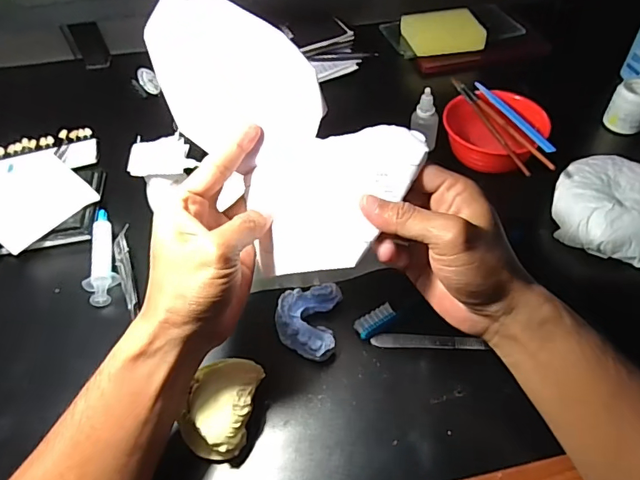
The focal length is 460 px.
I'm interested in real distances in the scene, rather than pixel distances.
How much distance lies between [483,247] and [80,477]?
26.3cm

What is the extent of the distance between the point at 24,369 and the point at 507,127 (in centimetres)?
49.9

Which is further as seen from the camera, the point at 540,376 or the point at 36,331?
the point at 36,331

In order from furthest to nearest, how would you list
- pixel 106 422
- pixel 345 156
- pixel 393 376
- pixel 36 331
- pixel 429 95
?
1. pixel 429 95
2. pixel 36 331
3. pixel 393 376
4. pixel 345 156
5. pixel 106 422

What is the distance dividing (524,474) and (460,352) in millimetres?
98

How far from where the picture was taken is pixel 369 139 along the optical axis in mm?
324

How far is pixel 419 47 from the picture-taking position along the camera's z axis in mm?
661

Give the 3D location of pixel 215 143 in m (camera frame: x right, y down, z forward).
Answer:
(-0.077, -0.072, 0.347)

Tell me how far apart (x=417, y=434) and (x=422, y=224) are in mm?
165

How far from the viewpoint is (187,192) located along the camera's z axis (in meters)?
0.318

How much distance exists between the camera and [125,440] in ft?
0.910

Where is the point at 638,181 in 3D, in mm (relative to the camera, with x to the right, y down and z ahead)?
(313, -57, 430)

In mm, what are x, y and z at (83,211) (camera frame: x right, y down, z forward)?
(-240, -29, 489)

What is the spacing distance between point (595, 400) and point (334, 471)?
0.181 meters

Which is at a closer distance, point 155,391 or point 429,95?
point 155,391

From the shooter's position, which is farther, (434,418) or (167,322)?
(434,418)

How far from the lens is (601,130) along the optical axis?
559 mm

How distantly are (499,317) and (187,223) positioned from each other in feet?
0.690

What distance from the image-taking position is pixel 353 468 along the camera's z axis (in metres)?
0.328

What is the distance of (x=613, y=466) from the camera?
0.268 metres

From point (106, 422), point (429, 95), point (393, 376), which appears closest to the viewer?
point (106, 422)

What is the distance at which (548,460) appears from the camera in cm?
30.9

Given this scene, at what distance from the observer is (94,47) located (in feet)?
2.238
